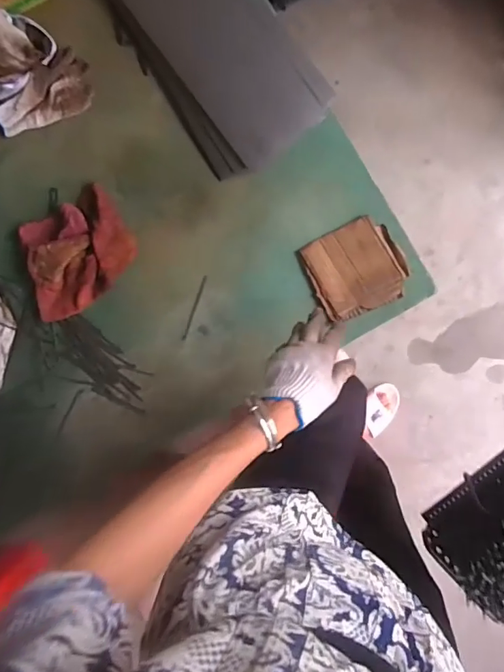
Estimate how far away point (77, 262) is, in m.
0.688
